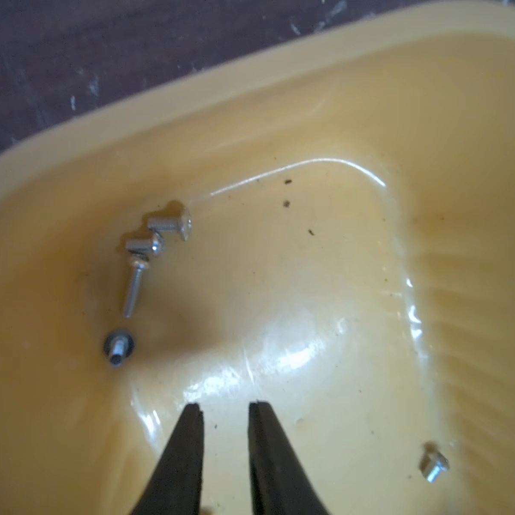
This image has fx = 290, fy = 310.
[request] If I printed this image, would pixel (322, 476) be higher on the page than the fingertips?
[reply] No.
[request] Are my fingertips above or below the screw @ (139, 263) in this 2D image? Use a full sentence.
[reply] The fingertips appear below the screw @ (139, 263) in the 2D image.
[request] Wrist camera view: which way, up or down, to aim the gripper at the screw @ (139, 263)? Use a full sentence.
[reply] The gripper, to aim squarely at the screw @ (139, 263), must move in the image up.
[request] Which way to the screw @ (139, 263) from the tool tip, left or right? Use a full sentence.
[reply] The screw @ (139, 263) is positioned to the gripper's left.
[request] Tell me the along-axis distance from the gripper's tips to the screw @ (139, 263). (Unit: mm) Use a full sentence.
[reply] Projected onto the approach axis, the distance from the fingertips to the screw @ (139, 263) comes to 37mm.
